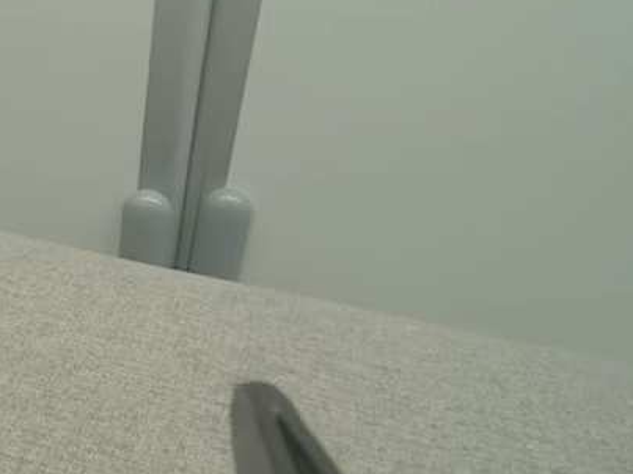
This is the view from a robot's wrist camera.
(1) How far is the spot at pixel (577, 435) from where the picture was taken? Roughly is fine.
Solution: 27 centimetres.
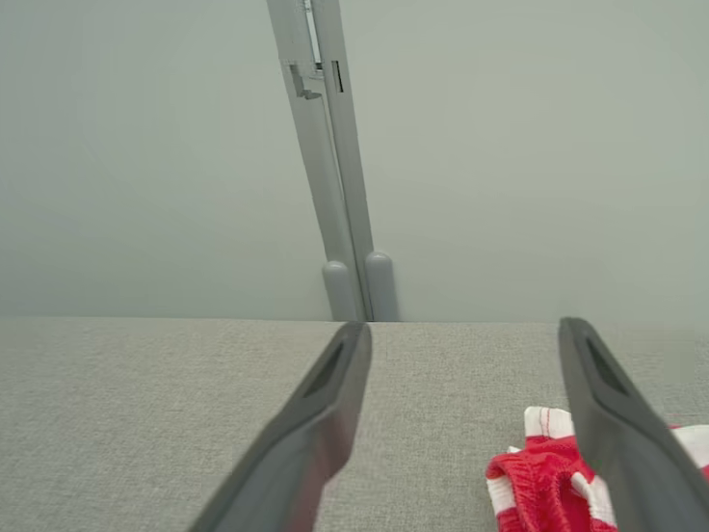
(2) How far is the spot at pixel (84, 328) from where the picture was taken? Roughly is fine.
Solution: 45 centimetres.
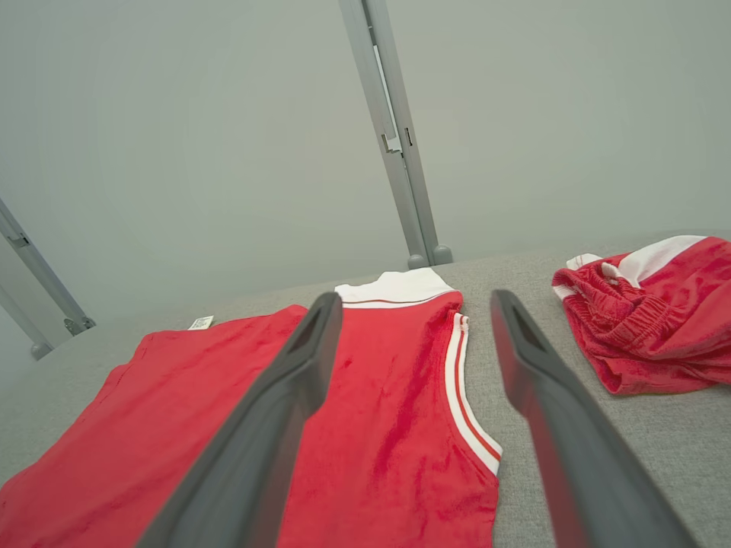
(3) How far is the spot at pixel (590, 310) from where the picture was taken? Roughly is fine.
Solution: 28 centimetres.
